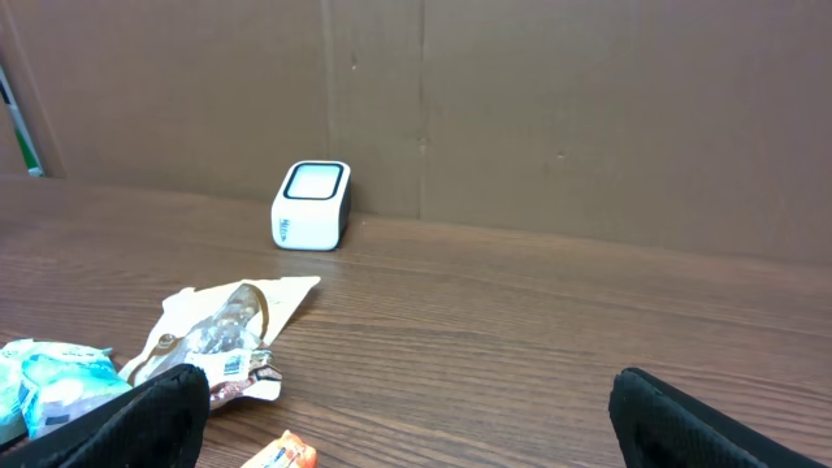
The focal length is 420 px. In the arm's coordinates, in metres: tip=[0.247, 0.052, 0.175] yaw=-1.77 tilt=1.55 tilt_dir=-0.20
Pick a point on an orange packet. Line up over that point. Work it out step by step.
Orange packet: at (290, 447)
Spot straight below the gripper: below the picture
Gap right in the picture ≈ -0.067 m
Gap up in the picture ≈ 0.090 m
Picture right, in the arm's axes = (cos(yaw), sin(yaw)) = (cos(-1.77), sin(-1.77)) = (-0.198, -0.980)
Picture up, in the arm's axes = (-sin(yaw), cos(yaw)) = (0.980, -0.198)
Move = gap right × picture right + gap up × picture up = -0.067 × (-0.198, -0.980) + 0.090 × (0.980, -0.198) = (0.101, 0.048) m
Target = tip + move = (0.247, 0.052) + (0.101, 0.048) = (0.348, 0.100) m
Distance to move = √(0.101² + 0.048²) = 0.112 m
Lined up to begin with (within 0.02 m)? 0.112 ≥ 0.02, so no
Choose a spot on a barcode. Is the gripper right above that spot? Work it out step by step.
Barcode: at (235, 362)
Spot straight below the gripper: below the picture
Gap right in the picture ≈ -0.130 m
Gap up in the picture ≈ 0.171 m
Picture right, in the arm's axes = (cos(yaw), sin(yaw)) = (cos(-1.77), sin(-1.77)) = (-0.198, -0.980)
Picture up, in the arm's axes = (-sin(yaw), cos(yaw)) = (0.980, -0.198)
Move = gap right × picture right + gap up × picture up = -0.130 × (-0.198, -0.980) + 0.171 × (0.980, -0.198) = (0.193, 0.094) m
Target = tip + move = (0.247, 0.052) + (0.193, 0.094) = (0.440, 0.146) m
Distance to move = √(0.193² + 0.094²) = 0.215 m
Lined up (within 0.02 m)? 0.215 ≥ 0.02, so no
